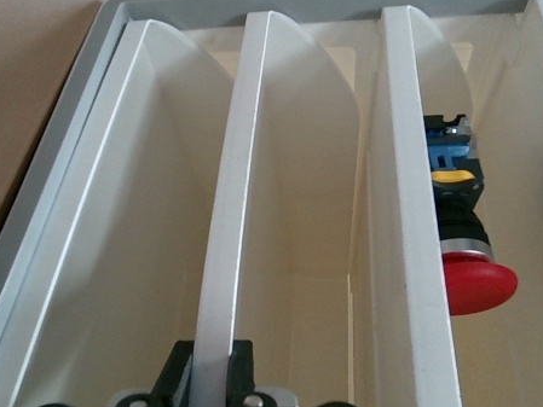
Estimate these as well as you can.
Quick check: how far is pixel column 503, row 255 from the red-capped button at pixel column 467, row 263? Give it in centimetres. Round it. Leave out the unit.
9

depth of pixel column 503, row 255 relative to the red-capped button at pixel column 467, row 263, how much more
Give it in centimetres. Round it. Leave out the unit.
7

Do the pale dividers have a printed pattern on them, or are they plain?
The dividers are plain, with no printed pattern.

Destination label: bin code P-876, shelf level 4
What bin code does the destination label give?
The bin code on the label is P-876.

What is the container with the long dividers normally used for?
Keeping small items sorted

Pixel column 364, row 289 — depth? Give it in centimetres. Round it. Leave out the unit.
24

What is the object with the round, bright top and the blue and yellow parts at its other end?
An emergency stop button

